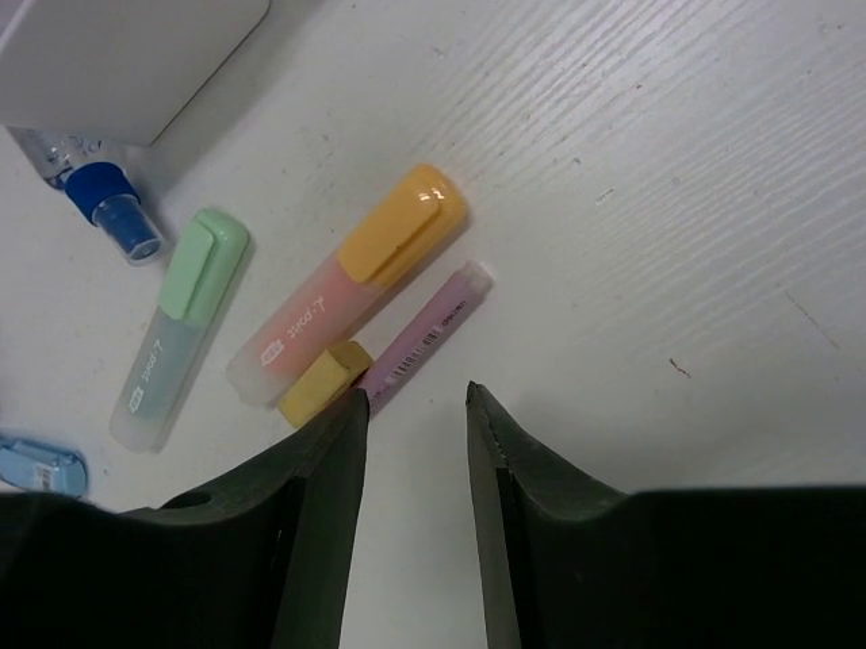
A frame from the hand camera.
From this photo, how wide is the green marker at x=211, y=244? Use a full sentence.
The green marker at x=211, y=244 has a width of 2.1 cm.
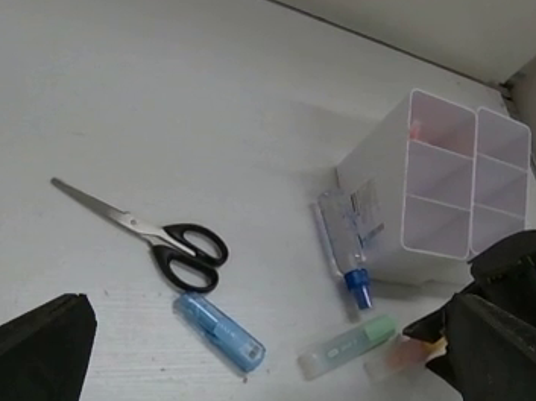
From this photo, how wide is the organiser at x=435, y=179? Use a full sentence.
The organiser at x=435, y=179 has a width of 21.8 cm.
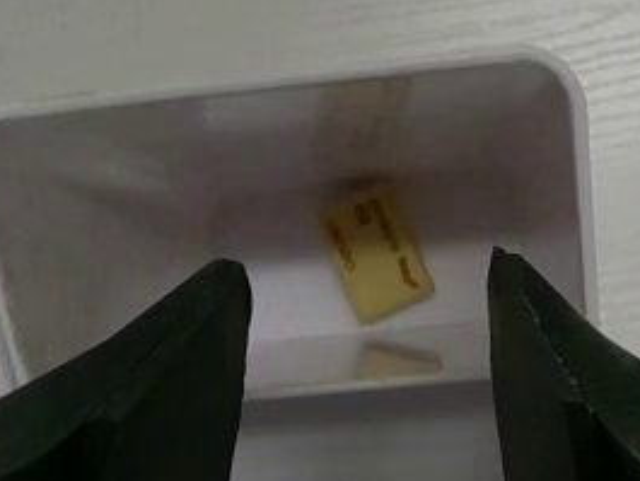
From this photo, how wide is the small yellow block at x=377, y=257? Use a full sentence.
The small yellow block at x=377, y=257 has a width of 2.2 cm.
